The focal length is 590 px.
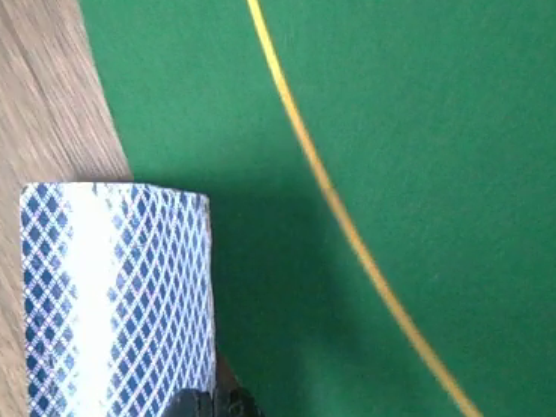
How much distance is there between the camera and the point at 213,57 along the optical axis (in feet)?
0.364

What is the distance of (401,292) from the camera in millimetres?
107

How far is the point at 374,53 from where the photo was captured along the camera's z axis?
0.102 m

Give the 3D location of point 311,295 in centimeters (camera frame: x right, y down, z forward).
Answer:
(0.6, 1.6, 11.2)

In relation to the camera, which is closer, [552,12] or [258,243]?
[552,12]

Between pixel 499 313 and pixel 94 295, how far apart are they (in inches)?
2.65

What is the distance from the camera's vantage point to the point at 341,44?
4.06 inches

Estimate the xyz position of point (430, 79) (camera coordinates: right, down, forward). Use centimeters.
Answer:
(2.4, -2.1, 10.0)

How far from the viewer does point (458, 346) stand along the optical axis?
105mm

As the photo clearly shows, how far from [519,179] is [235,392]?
56 mm

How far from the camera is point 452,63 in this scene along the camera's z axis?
9.8 centimetres

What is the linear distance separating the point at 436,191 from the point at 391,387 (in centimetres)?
3.7

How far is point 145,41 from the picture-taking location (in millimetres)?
115

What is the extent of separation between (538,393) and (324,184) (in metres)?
0.049

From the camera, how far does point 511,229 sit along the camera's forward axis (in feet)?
0.326

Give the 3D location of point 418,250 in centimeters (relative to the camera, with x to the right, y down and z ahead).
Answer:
(2.4, 0.7, 10.5)

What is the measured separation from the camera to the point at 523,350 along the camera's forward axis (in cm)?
10.2

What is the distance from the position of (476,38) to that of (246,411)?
0.221 feet
